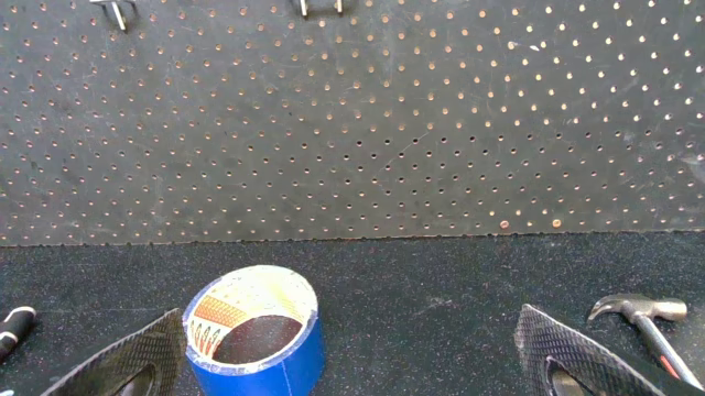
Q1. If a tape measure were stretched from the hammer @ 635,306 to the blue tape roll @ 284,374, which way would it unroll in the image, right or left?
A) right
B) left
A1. B) left

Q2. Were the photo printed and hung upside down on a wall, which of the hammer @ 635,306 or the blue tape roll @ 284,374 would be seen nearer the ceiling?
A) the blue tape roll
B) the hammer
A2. A) the blue tape roll

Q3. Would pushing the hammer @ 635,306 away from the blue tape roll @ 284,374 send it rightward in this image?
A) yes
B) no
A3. A) yes

